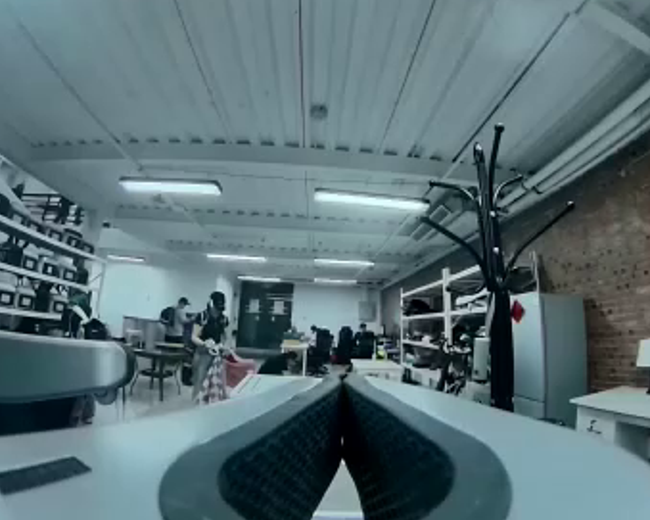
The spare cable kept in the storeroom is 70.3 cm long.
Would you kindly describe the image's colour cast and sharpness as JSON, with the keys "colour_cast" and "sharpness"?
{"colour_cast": "cool blue-green", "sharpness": "somewhat soft"}

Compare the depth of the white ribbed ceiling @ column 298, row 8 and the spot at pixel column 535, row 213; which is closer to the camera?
The white ribbed ceiling @ column 298, row 8

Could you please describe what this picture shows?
A wide view of a busy indoor workspace with several people, desks, shelving, a dark coat stand and a brick wall, seen past two dark gripper fingers over a pale surface.

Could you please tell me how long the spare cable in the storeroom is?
The spare cable is 70.3 cm long.

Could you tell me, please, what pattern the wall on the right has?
The wall on the right has a brick pattern.

